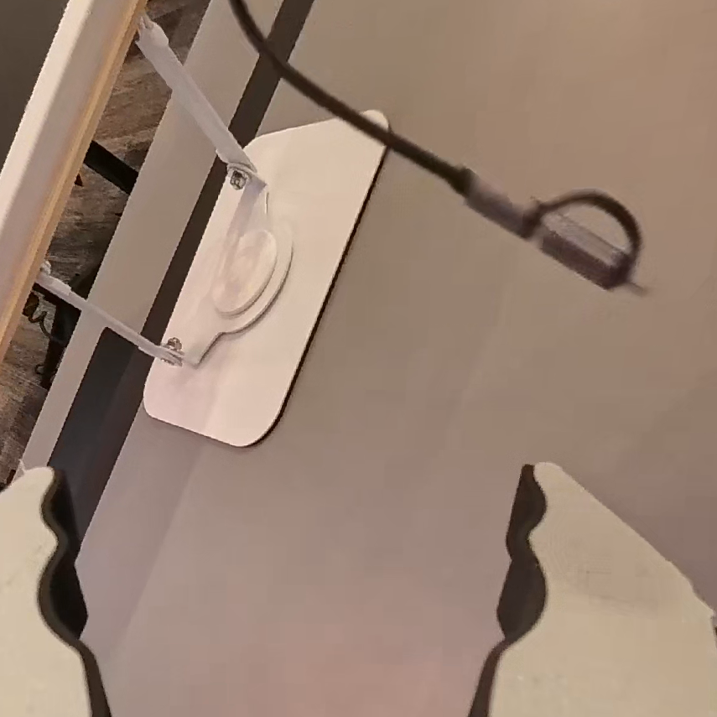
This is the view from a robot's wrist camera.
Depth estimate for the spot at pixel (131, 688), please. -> 397mm
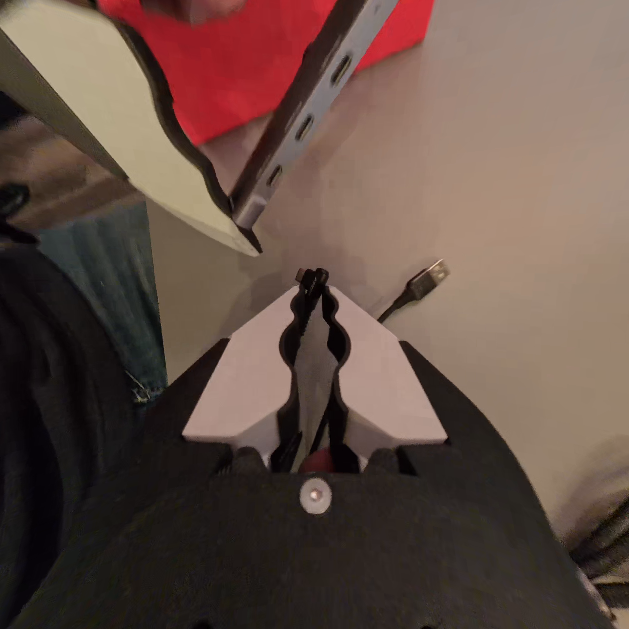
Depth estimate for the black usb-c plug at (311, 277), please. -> 146mm
